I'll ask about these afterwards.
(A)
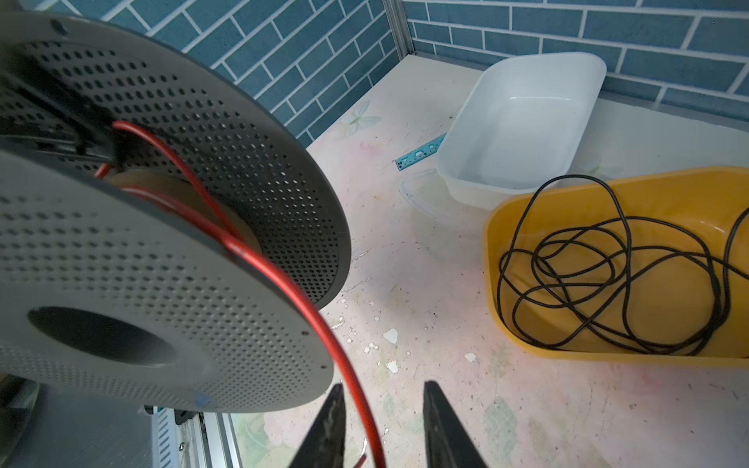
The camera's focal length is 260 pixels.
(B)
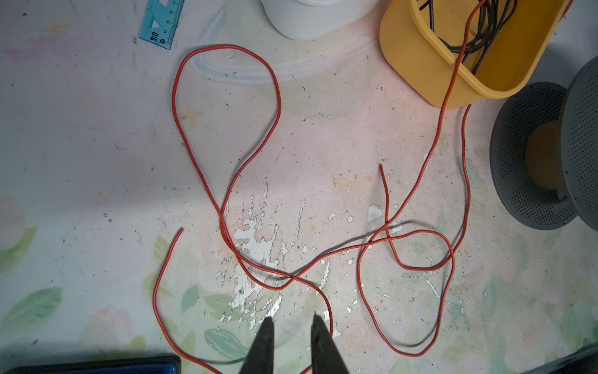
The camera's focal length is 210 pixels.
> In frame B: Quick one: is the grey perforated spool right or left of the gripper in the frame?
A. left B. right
B.
